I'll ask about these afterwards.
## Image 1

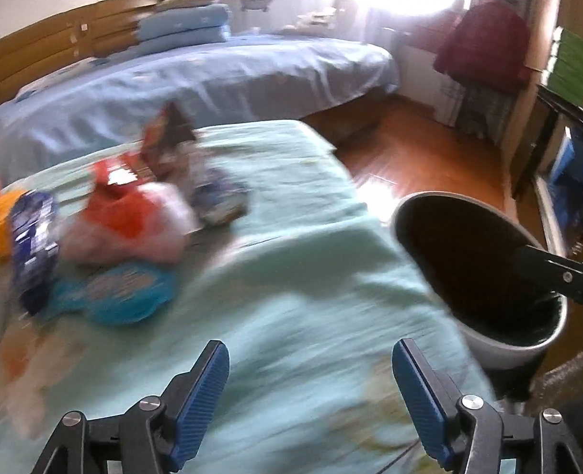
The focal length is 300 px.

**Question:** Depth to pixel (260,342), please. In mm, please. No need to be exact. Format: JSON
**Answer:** {"answer_mm": 143}

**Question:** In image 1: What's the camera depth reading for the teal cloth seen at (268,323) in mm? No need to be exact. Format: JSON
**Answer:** {"answer_mm": 152}

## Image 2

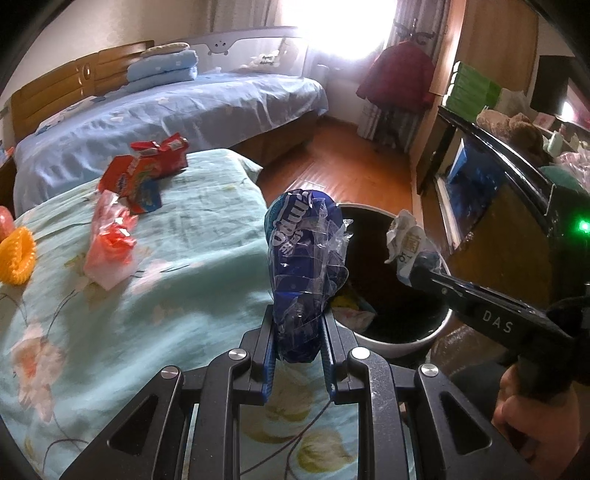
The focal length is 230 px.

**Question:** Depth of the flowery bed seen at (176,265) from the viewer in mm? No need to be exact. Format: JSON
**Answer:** {"answer_mm": 160}

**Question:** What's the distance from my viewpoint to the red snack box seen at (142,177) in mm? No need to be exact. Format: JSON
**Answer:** {"answer_mm": 190}

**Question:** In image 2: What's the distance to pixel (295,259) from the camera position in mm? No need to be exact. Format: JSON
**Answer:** {"answer_mm": 100}

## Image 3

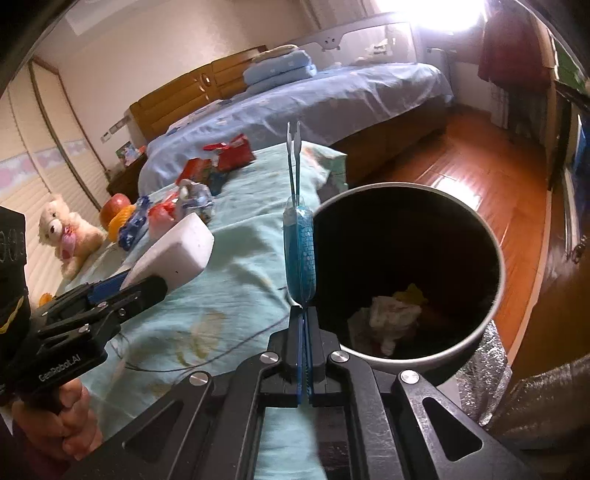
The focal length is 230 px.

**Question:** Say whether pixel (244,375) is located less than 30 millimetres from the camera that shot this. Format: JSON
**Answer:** {"answer": false}

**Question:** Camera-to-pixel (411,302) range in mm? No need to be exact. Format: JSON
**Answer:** {"answer_mm": 287}

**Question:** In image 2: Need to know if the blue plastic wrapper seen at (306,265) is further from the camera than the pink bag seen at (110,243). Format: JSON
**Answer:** {"answer": false}

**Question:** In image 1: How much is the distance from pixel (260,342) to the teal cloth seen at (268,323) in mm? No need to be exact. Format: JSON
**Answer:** {"answer_mm": 12}

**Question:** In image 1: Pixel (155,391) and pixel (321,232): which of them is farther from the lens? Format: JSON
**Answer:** {"answer": "pixel (321,232)"}

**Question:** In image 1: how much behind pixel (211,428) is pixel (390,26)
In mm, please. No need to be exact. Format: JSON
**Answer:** {"answer_mm": 1718}

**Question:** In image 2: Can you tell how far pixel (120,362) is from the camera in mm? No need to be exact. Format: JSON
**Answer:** {"answer_mm": 106}

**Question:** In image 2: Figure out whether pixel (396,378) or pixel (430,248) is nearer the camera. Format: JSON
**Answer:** {"answer": "pixel (396,378)"}

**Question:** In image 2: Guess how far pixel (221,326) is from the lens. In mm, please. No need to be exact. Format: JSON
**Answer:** {"answer_mm": 141}

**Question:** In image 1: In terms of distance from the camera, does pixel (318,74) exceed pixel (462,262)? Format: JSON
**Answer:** {"answer": true}

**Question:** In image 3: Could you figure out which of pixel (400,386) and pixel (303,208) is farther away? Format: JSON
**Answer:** {"answer": "pixel (303,208)"}

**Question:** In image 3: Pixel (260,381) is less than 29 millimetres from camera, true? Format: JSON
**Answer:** {"answer": false}

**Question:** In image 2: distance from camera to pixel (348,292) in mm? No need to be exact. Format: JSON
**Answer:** {"answer_mm": 369}

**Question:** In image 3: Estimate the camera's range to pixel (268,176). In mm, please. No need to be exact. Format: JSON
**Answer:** {"answer_mm": 293}

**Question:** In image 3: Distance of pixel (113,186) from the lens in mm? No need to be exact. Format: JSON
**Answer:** {"answer_mm": 1550}

